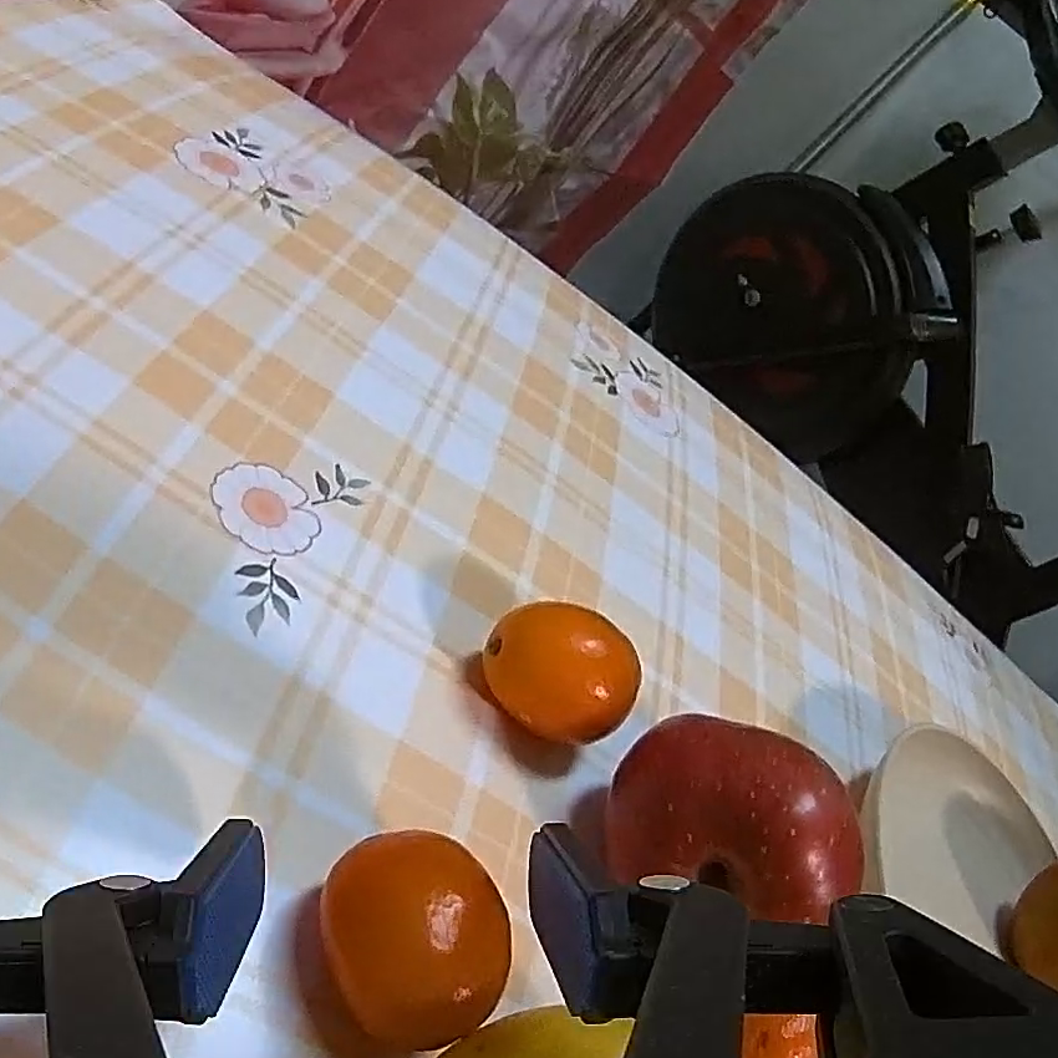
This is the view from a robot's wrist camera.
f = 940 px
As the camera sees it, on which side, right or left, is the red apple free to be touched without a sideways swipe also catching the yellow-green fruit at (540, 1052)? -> Right.
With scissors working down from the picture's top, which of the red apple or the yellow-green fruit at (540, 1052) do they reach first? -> The red apple.
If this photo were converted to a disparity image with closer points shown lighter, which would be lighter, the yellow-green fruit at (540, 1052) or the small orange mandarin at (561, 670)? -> The yellow-green fruit.
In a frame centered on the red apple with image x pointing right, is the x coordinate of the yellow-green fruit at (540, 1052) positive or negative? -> Negative.
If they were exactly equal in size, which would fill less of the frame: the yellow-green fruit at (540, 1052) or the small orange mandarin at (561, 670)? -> The small orange mandarin.
